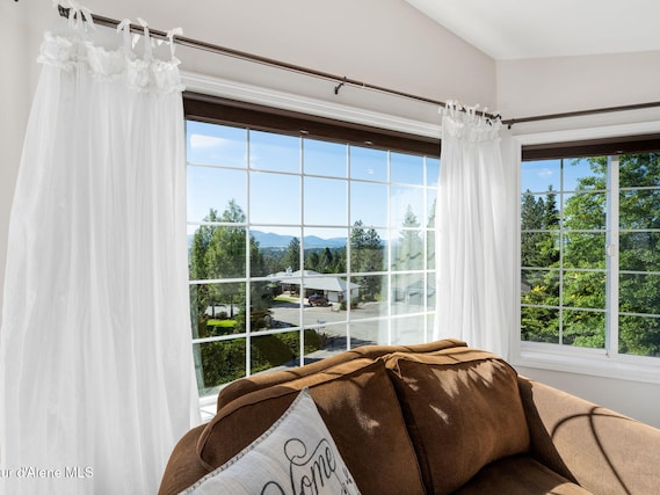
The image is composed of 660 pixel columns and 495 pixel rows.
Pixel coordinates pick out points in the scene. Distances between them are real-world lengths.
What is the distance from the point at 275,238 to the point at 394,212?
0.88 meters

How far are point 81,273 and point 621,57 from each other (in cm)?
325

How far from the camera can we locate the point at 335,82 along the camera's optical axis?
236 centimetres

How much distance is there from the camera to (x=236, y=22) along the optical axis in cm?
202

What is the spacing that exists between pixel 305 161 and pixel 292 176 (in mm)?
121

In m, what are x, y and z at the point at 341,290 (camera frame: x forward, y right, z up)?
(2.56, 0.07, -0.25)

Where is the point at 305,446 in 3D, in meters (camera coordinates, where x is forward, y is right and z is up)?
(1.06, -0.06, -0.48)

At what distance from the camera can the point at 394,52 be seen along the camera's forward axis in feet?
8.58

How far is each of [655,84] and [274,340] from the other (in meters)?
2.77

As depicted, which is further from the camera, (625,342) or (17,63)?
(625,342)

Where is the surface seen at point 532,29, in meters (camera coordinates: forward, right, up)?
(2.71, 1.26, 1.35)

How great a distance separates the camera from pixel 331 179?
2.51m

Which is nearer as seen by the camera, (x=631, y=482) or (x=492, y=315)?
(x=631, y=482)

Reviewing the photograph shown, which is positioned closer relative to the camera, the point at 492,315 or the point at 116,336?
the point at 116,336

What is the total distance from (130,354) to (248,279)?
0.68m

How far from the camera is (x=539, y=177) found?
10.5 ft

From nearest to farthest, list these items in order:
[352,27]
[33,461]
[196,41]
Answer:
[33,461] < [196,41] < [352,27]

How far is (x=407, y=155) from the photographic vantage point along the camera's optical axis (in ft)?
9.40

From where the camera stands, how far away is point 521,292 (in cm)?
323

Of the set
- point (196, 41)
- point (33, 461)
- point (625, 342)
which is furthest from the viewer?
point (625, 342)

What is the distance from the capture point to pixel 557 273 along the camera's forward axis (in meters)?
3.13

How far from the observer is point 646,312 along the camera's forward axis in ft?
9.28

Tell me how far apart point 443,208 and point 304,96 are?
114 centimetres
